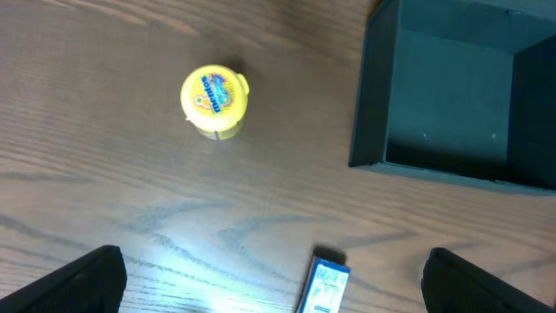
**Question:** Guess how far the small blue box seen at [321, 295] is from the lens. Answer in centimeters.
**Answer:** Depth: 33.8 cm.

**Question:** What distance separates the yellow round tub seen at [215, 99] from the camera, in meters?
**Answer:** I'd say 0.270 m.

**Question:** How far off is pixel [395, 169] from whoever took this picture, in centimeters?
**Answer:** Depth: 32.2 cm.

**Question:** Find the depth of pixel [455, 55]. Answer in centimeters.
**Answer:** Roughly 40.3 cm.

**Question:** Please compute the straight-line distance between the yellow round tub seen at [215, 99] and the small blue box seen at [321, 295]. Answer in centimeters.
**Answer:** It comes to 22.4 cm.

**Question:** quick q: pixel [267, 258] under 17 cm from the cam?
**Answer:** No

